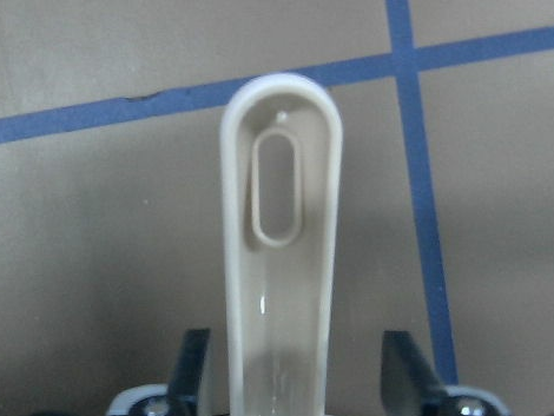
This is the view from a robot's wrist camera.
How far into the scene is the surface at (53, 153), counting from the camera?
about 0.224 m

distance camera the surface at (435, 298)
about 0.239 m

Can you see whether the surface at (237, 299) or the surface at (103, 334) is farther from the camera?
the surface at (103, 334)

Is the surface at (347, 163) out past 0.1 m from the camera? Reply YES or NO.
YES

